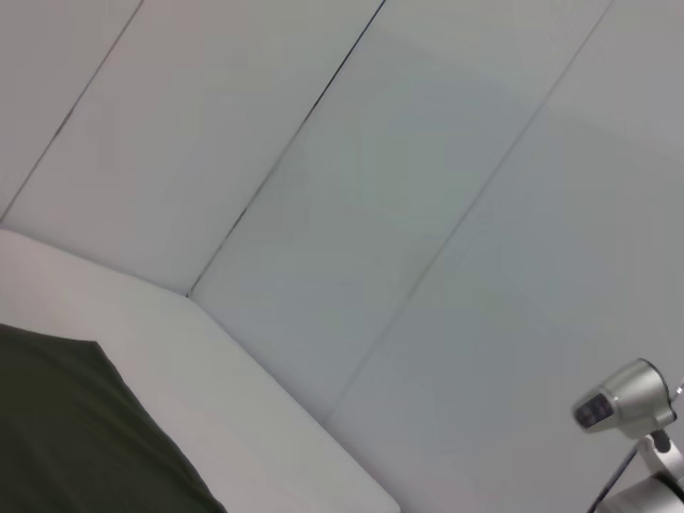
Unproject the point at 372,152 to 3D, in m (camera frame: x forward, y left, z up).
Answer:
(1.111, -0.065, 0.186)

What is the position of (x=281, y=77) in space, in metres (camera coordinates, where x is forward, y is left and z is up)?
(1.121, 0.091, 0.315)

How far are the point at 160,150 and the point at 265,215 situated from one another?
0.232m

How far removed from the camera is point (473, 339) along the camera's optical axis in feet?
3.073

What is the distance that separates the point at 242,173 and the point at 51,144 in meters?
0.335

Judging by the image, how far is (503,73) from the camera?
1.029 metres

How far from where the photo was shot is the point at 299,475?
78.1cm

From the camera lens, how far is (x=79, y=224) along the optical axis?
1009 mm

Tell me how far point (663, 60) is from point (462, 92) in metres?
0.288

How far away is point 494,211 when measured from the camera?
3.200 feet

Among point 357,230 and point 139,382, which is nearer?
point 139,382

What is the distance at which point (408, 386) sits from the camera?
96.5 centimetres

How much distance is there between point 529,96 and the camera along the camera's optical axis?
0.997m

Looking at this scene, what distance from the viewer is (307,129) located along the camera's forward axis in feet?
3.908

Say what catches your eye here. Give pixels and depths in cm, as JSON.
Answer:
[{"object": "shirt", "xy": [75, 438], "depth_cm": 54.3}, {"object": "pale wall", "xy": [374, 192], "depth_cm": 108.8}]

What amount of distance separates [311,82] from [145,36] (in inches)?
12.72

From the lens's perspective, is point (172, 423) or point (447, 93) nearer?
point (172, 423)
